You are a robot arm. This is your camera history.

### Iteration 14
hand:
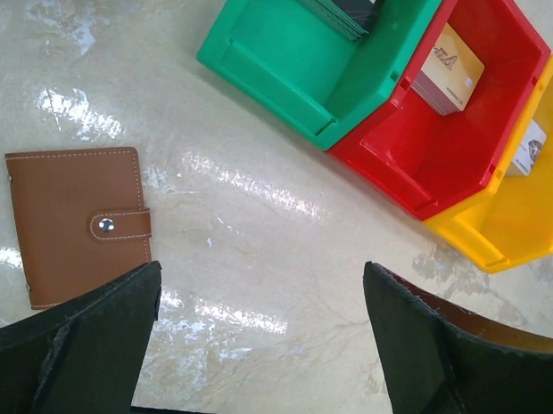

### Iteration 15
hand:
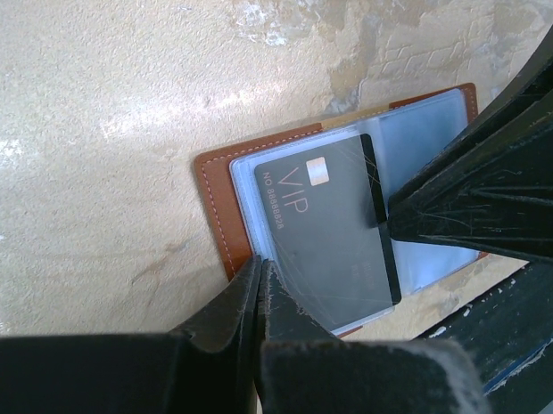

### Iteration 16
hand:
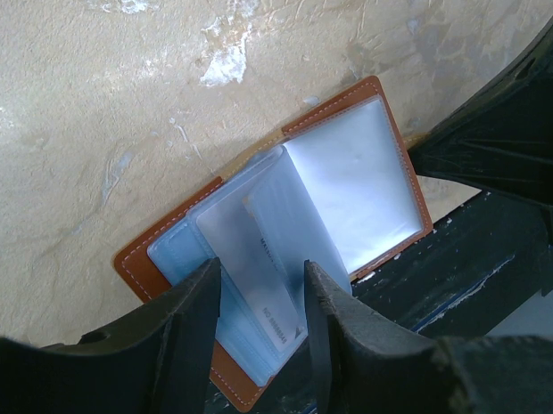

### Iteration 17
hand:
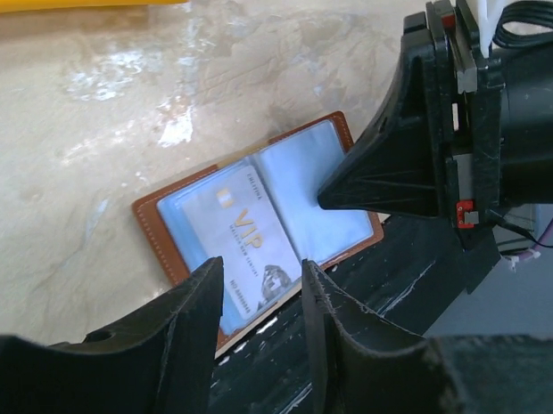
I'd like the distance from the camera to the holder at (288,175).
roughly 230mm
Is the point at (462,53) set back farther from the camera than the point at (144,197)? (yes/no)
no
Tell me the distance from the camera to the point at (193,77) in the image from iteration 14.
roughly 267mm
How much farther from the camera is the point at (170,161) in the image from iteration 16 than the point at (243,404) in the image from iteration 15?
93mm
